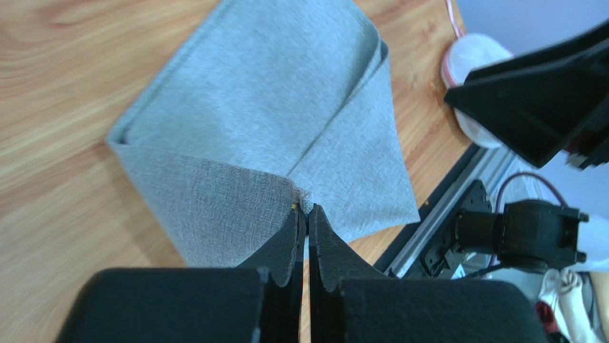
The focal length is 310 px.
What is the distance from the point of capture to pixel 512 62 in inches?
9.14

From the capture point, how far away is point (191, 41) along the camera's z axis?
270 mm

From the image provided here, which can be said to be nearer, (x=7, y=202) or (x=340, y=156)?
(x=7, y=202)

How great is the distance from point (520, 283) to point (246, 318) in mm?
756

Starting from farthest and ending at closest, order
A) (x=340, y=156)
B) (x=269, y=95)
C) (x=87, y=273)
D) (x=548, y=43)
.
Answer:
(x=548, y=43) → (x=340, y=156) → (x=269, y=95) → (x=87, y=273)

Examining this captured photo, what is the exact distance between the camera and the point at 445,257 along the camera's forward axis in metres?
0.454

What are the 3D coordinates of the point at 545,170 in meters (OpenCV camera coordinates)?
(0.497, -0.009, 0.644)

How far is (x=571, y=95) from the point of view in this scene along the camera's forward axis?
0.177 meters

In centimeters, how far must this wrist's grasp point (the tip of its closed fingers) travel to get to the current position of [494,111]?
15.6

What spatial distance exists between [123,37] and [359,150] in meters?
0.260

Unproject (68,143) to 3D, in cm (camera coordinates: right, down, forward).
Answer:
(-17.2, -2.2, 21.8)

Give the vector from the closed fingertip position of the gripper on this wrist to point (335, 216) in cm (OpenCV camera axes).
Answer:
(3.1, 2.9, 20.2)

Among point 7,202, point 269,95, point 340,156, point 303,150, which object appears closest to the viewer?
point 7,202

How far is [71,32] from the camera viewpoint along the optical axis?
0.728ft

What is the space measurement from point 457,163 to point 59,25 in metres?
0.516

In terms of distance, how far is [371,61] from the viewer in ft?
1.285

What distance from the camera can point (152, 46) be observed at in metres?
0.252

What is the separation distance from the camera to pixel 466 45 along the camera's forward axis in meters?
0.480

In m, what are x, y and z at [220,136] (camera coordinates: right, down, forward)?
(-0.080, -0.034, 0.281)

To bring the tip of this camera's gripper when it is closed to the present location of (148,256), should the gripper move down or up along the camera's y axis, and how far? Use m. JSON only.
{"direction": "down", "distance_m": 0.046}

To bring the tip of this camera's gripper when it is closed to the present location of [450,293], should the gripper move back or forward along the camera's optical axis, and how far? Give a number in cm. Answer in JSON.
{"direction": "back", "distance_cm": 11.7}

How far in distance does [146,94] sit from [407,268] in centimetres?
36.6

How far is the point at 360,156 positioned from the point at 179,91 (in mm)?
214

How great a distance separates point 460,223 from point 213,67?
0.403 metres

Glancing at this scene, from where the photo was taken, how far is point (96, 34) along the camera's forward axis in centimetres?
23.1

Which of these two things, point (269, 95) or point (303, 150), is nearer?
point (269, 95)

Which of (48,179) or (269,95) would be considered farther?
(269,95)
